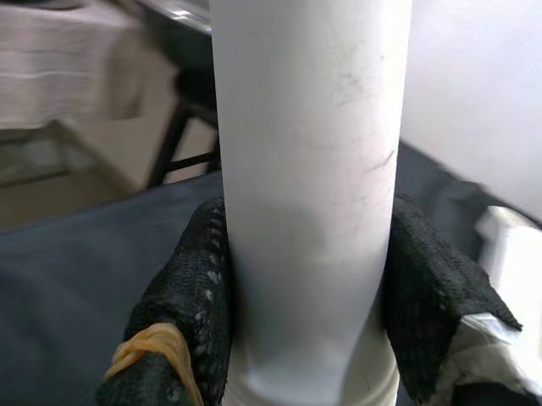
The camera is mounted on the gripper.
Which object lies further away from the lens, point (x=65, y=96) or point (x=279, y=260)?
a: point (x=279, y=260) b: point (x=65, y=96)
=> b
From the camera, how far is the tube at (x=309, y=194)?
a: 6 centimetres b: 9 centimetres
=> a
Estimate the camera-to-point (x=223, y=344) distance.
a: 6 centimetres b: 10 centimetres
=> a
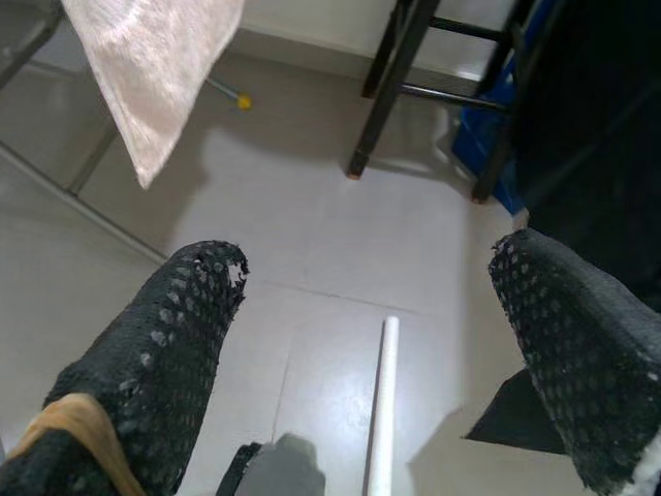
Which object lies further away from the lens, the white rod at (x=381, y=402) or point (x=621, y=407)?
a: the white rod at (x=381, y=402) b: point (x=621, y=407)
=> a
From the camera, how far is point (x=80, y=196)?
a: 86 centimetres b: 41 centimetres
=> a
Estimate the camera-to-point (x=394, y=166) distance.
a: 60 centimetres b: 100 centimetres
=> b
